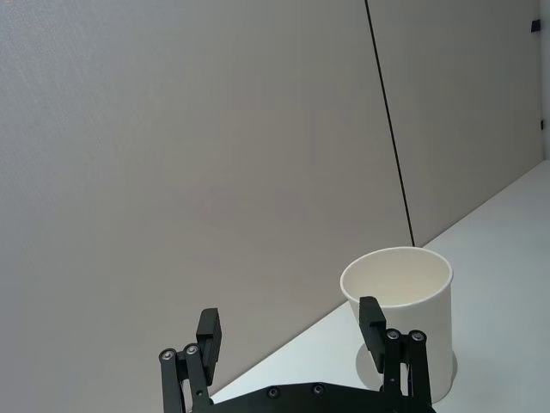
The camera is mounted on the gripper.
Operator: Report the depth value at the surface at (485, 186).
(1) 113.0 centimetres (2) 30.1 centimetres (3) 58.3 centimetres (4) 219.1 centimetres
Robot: 3
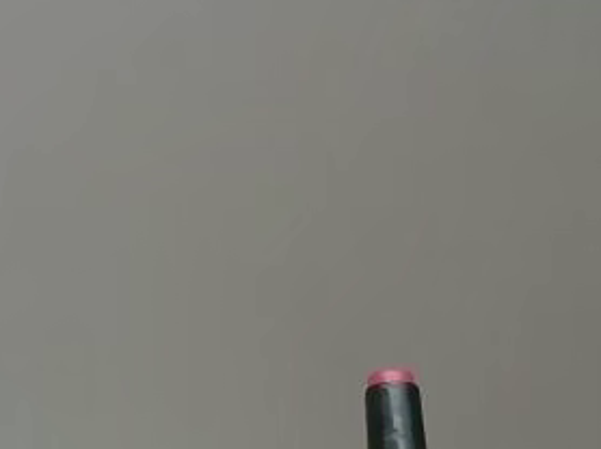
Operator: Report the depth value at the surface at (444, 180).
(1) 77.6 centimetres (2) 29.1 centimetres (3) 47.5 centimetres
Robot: 2
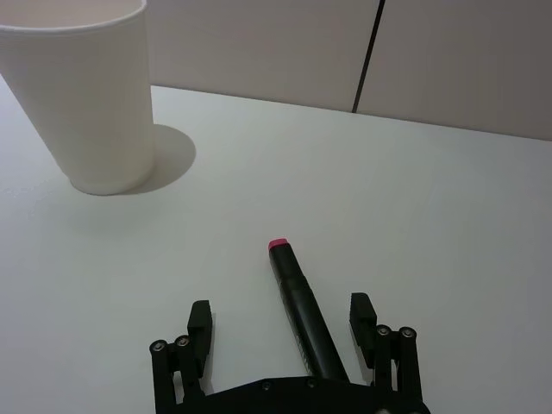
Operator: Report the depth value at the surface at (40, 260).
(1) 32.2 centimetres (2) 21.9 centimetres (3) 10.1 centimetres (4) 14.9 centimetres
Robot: 2
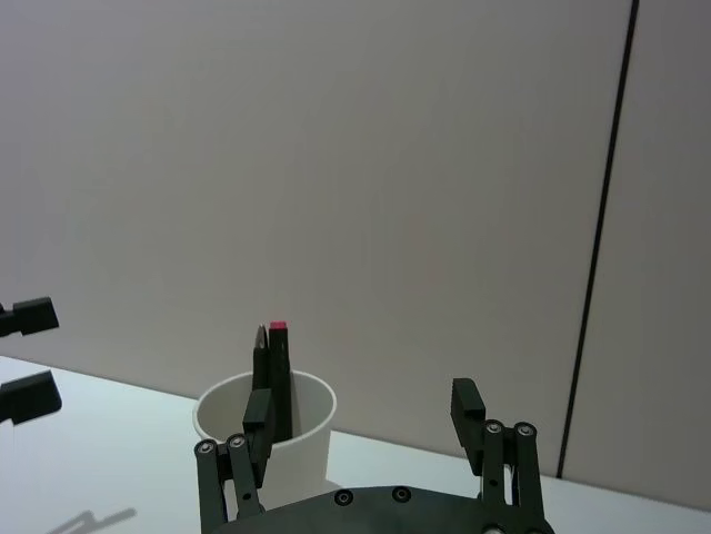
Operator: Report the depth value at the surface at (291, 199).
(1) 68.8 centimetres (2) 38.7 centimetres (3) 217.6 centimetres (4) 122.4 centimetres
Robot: 2
